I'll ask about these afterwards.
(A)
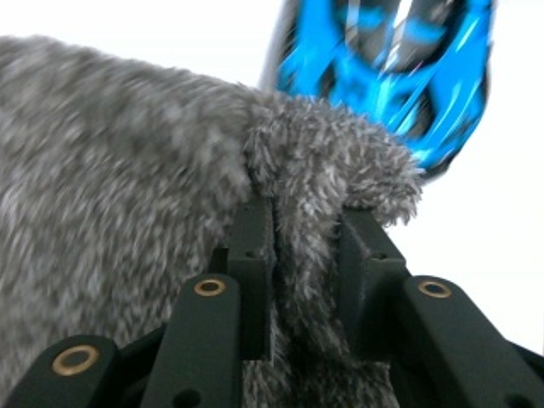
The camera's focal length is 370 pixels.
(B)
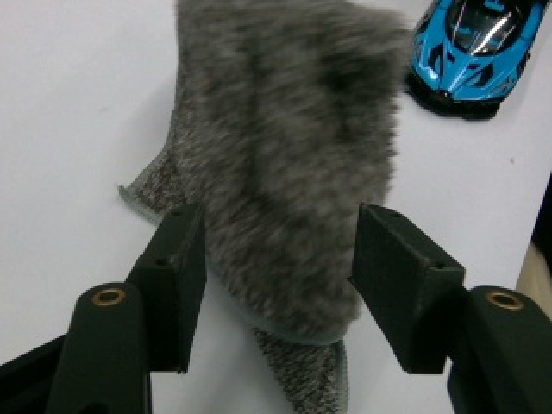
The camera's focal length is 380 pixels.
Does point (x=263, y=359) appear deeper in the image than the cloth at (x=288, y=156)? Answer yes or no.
Yes.
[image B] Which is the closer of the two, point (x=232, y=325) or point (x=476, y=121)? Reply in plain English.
The nearer one is point (x=232, y=325).
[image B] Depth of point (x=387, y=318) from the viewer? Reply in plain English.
About 88 mm.
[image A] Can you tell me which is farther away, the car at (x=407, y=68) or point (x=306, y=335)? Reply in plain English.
Farther: the car at (x=407, y=68)
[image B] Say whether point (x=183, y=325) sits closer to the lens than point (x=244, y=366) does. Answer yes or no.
Yes.
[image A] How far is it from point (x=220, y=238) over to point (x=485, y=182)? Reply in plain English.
102 mm
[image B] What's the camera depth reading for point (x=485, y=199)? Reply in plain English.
Estimated at 221 mm.
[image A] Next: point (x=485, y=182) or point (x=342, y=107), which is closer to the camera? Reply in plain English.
Closer: point (x=342, y=107)
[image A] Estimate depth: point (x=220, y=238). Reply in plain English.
Its depth is about 95 mm.
